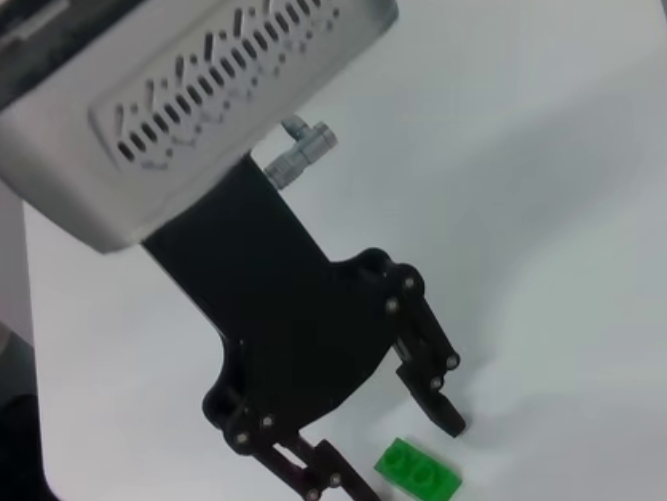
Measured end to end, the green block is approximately 0.033 meters.
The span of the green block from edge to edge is 0.018 meters.
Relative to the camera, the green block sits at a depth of 0.370 meters.
